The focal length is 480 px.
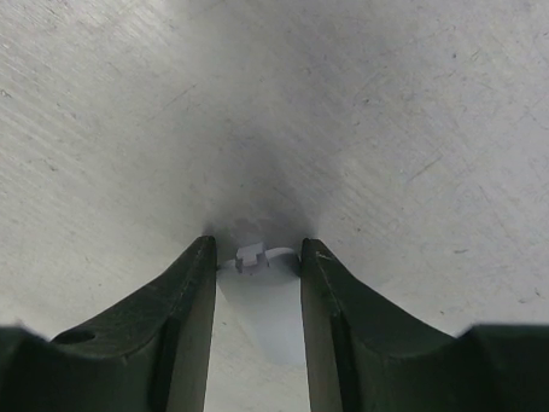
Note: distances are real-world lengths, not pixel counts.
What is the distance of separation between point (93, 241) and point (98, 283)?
1.9 centimetres

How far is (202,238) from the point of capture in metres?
0.139

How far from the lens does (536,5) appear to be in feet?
0.352

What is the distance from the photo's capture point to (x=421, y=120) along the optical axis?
0.409 feet

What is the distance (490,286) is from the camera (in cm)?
16.3

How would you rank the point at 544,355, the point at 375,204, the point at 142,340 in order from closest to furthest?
the point at 544,355, the point at 142,340, the point at 375,204

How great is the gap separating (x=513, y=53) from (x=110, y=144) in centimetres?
10.5

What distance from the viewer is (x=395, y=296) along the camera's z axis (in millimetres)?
165

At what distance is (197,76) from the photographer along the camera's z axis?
11.6 cm

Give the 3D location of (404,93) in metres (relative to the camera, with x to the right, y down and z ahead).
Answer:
(0.033, -0.029, 0.120)

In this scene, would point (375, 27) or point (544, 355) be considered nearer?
point (544, 355)

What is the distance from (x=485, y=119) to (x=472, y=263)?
53 mm

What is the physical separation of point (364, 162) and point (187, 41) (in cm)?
5.7

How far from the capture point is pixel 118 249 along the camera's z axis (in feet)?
0.492

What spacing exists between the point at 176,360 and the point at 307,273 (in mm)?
44

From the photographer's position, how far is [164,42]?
0.111 metres

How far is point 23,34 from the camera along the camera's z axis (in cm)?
10.9

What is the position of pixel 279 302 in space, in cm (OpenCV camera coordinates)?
(0.2, 3.3, 16.4)

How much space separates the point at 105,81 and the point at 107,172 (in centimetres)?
2.7

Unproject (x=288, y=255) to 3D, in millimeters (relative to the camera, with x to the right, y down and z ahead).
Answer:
(5, 15, 151)

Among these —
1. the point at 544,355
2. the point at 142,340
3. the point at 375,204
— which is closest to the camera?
the point at 544,355

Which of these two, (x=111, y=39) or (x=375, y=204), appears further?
(x=375, y=204)
